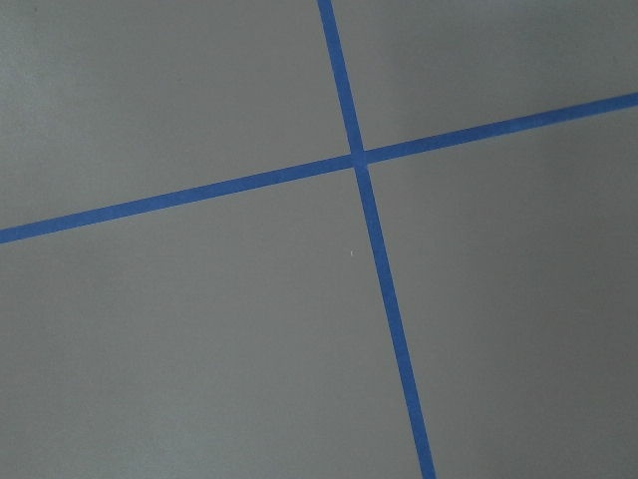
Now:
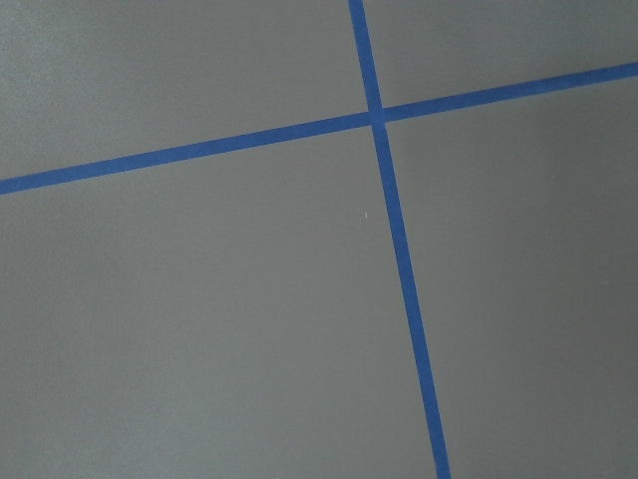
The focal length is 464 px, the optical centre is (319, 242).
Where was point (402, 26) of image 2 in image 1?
[380, 72]
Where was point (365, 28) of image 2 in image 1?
[345, 75]
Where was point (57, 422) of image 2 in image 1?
[58, 462]
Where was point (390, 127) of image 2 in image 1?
[372, 168]
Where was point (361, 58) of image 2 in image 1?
[342, 103]
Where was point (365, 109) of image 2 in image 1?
[347, 152]
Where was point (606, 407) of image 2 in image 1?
[591, 433]
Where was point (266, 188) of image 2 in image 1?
[255, 230]
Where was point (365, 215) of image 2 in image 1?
[350, 253]
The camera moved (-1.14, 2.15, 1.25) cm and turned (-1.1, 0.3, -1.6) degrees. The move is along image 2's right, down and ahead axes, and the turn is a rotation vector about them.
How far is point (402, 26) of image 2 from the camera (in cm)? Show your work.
Same point in image 1: (380, 72)
Lens distortion: small
Without the rotation = (380, 72) rotated by (1.1, -0.3, 1.6) degrees = (383, 64)
Disparity in y = 64 - 26 = 38 px
Pixels from centre = 64 - 242 = -178 px
Depth = (focal length × move down - pixels from centre × move ahead) / disparity = (464 × 2.15 - (-178) × 1.25) / 38 = (997.6 - (-222.5)) / 38 = 1220.1 / 38 = 32.1 cm
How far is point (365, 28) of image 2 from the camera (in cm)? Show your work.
Same point in image 1: (345, 75)
Lens distortion: small
Without the rotation = (345, 75) rotated by (1.1, -0.3, 1.6) degrees = (348, 66)
Disparity in y = 66 - 28 = 38 px
Pixels from centre = 66 - 242 = -176 px
Depth = (focal length × move down - pixels from centre × move ahead) / disparity = (464 × 2.15 - (-176) × 1.25) / 38 = (997.6 - (-220)) / 38 = 1217.6 / 38 = 32.0 cm
